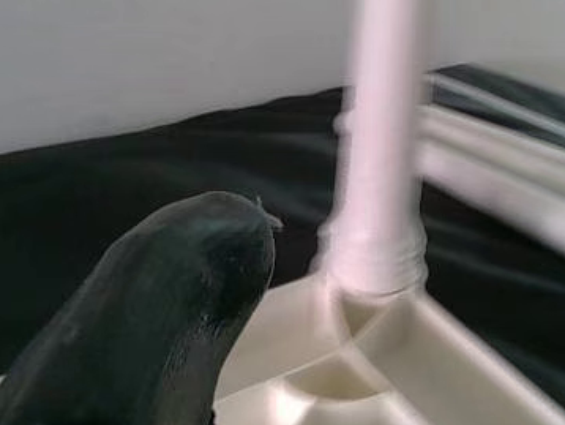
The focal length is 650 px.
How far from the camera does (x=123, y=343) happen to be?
0.06m

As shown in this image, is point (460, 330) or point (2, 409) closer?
point (2, 409)

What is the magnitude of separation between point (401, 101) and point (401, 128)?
0.01m

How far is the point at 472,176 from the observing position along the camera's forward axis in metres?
0.45

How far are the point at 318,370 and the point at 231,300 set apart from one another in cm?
22.7

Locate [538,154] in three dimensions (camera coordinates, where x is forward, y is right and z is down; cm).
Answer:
(45.7, 19.2, -4.3)

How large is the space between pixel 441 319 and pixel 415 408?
0.04 m

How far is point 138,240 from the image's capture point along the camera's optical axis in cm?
7.6

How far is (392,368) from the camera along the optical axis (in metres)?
0.31

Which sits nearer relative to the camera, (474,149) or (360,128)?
(360,128)

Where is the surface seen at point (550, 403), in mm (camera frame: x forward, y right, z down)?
(281, 122, 88)

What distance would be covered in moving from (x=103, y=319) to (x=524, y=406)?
0.24 m

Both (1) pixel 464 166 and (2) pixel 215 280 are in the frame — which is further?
(1) pixel 464 166

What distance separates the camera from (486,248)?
15.63 inches

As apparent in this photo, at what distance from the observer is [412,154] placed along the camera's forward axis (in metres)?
0.30

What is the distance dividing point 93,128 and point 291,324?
305 millimetres

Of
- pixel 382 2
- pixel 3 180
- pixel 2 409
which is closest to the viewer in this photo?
pixel 2 409

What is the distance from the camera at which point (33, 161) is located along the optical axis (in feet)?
1.58

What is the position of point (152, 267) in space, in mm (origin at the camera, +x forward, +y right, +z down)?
(72, -14, 6)

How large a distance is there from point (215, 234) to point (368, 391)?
232 mm

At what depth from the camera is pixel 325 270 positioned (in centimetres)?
32.0

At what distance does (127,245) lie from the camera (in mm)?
75

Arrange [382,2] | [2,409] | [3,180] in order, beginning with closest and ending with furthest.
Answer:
[2,409] → [382,2] → [3,180]
